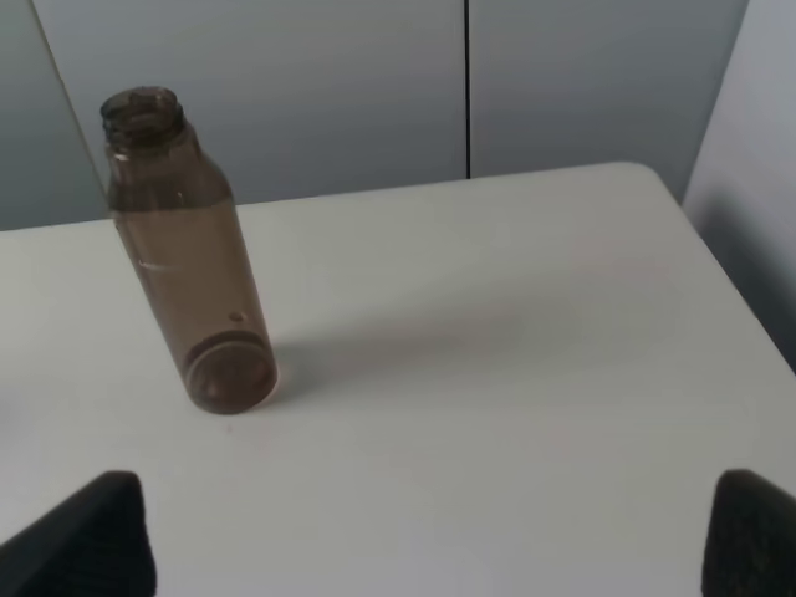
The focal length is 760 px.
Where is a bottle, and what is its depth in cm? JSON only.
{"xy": [169, 198], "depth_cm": 39.2}
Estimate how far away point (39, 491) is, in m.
0.466
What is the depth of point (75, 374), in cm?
54.2
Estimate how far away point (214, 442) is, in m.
0.489
